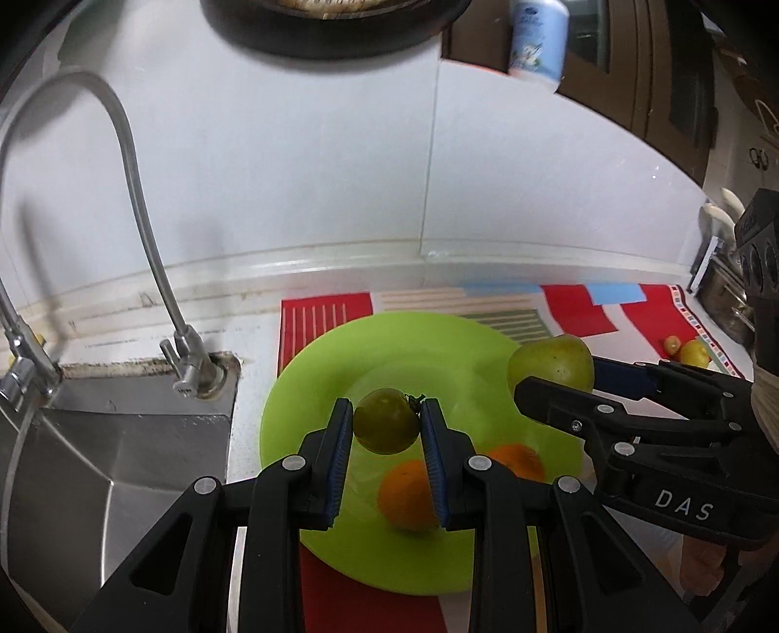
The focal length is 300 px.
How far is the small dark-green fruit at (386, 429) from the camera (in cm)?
12.5
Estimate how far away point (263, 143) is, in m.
0.203
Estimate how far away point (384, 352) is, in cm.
24.3
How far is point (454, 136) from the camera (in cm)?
22.9
